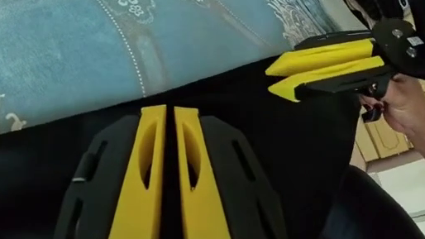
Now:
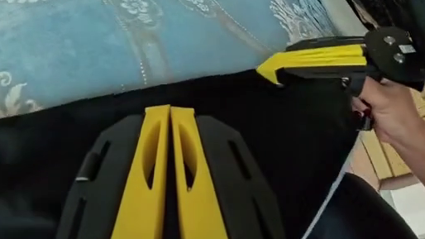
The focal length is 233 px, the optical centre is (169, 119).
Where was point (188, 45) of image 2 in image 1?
[186, 40]
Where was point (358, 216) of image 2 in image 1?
[360, 209]
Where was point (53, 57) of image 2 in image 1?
[35, 60]
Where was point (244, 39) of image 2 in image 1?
[241, 31]
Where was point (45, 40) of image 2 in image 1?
[25, 40]
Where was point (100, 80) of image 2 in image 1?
[91, 85]
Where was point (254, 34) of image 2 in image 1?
[251, 26]
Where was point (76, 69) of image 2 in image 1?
[63, 74]
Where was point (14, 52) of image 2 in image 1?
out of view
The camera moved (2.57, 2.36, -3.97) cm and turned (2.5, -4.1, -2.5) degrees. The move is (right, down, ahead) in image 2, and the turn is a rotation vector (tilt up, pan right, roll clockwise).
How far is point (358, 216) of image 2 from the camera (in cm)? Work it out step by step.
Same point in image 1: (360, 209)
Lens distortion: too large to triangulate
Depth by eye ≈ 42.9 cm
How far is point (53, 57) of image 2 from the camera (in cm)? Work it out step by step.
Same point in image 1: (35, 60)
Lens distortion: too large to triangulate
Depth by eye ≈ 33.7 cm
